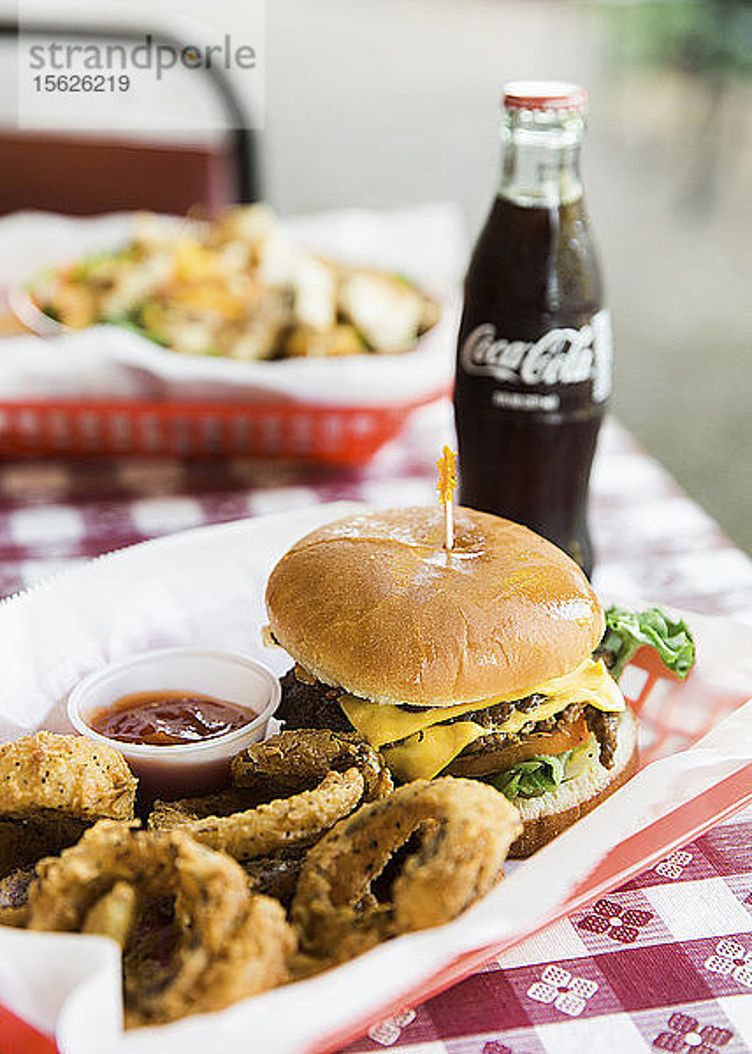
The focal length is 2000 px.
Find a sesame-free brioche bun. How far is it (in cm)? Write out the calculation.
Position in the image: (433, 606)
Opposite edges: (267, 599), (601, 617)
Apparent size = √((601 − 267)² + (617 − 599)²) = 334 px
True size ≈ 10.9 cm
Depth = focal length × true size ÷ apparent size = 2000 × 10.9 ÷ 334 = 65.3 cm
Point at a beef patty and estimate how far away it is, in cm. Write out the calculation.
Position in the image: (334, 719)
Opposite edges: (282, 705), (615, 733)
Apparent size = √((615 − 282)² + (733 − 705)²) = 334 px
True size ≈ 11.4 cm
Depth = focal length × true size ÷ apparent size = 2000 × 11.4 ÷ 334 = 68.3 cm
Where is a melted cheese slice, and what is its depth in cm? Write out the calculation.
Position in the image: (424, 719)
Opposite edges: (354, 726), (617, 687)
Apparent size = √((617 − 354)² + (726 − 687)²) = 266 px
True size ≈ 8.8 cm
Depth = focal length × true size ÷ apparent size = 2000 × 8.8 ÷ 266 = 66.2 cm
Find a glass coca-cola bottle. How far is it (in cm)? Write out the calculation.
Position in the image: (536, 331)
Opposite edges: (533, 527), (540, 85)
Apparent size = √((540 − 533)² + (527 − 85)²) = 442 px
True size ≈ 17.1 cm
Depth = focal length × true size ÷ apparent size = 2000 × 17.1 ÷ 442 = 77.4 cm
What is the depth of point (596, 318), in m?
0.78
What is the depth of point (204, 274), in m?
1.03
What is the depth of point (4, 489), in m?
0.94
